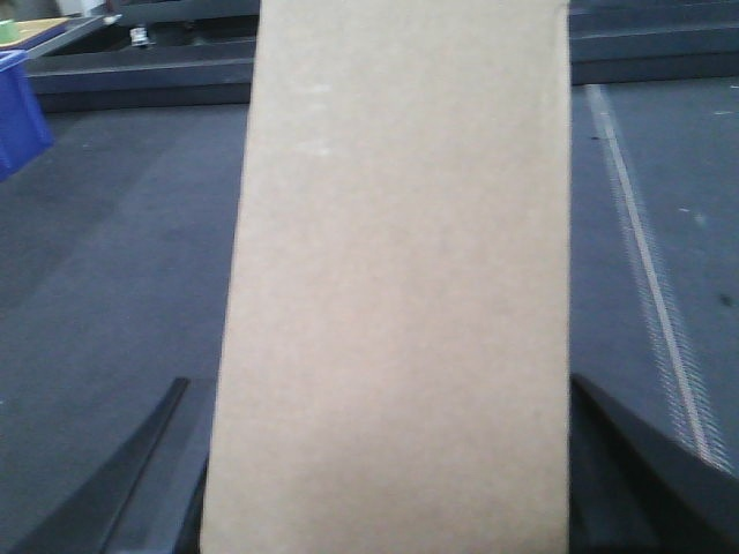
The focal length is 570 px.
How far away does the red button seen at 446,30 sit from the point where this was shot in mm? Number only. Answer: Red button not found
camera to the spot at 51,100 distance pls
Answer in mm. Number only. Answer: 1165
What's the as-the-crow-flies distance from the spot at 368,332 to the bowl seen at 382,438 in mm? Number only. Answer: Not in the image
How far from the spot at 310,513 is the spot at 195,92 in mm? Number only. Answer: 1139
